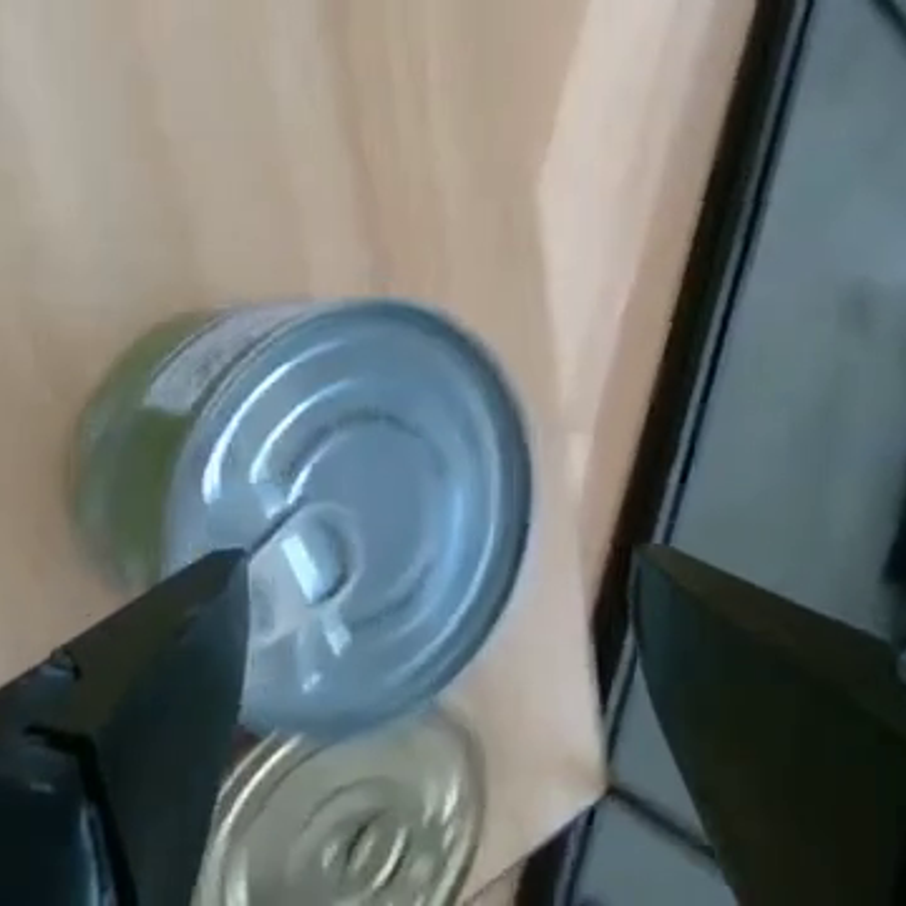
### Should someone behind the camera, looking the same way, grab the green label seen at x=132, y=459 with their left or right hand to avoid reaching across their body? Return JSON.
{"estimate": "left"}

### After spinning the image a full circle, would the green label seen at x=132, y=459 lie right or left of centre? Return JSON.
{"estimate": "left"}

